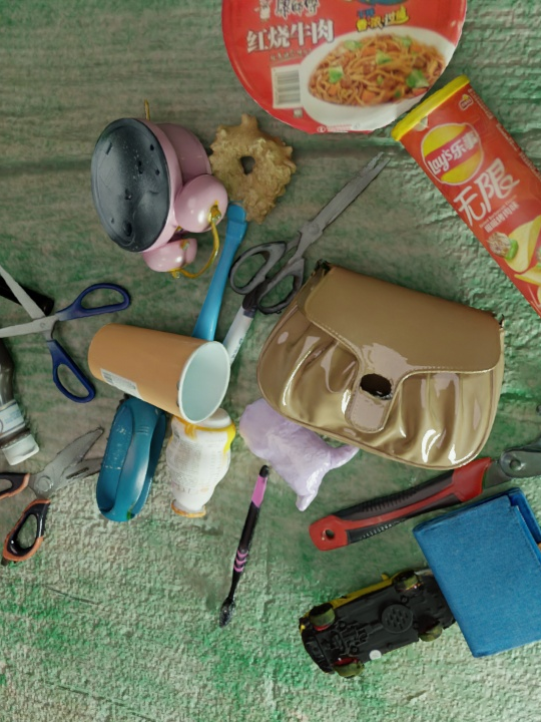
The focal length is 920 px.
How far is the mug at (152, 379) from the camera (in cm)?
87.5
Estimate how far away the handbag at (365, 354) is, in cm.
79.3
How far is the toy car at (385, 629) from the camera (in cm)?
88.3
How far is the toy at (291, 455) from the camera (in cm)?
87.3
